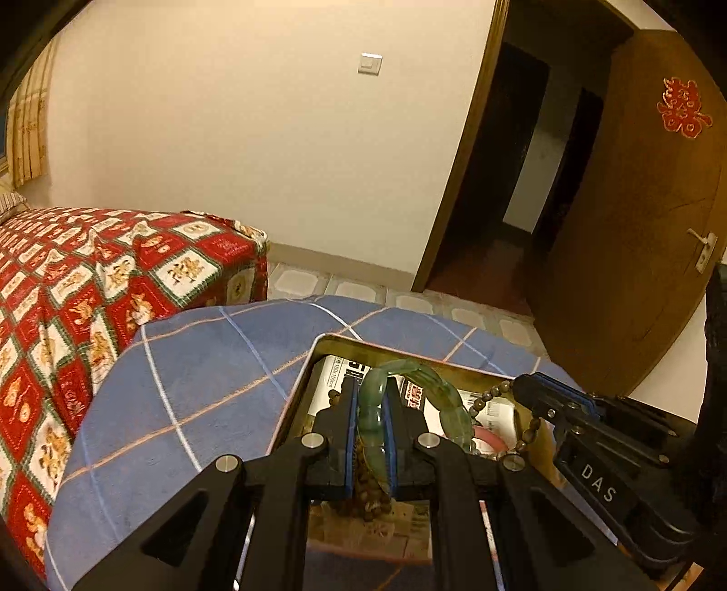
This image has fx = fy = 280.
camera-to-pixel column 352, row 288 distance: 139 cm
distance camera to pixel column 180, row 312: 26 cm
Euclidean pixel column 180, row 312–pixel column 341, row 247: 114 cm
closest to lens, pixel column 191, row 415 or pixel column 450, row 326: pixel column 191, row 415
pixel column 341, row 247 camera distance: 135 cm
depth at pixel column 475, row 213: 264 cm
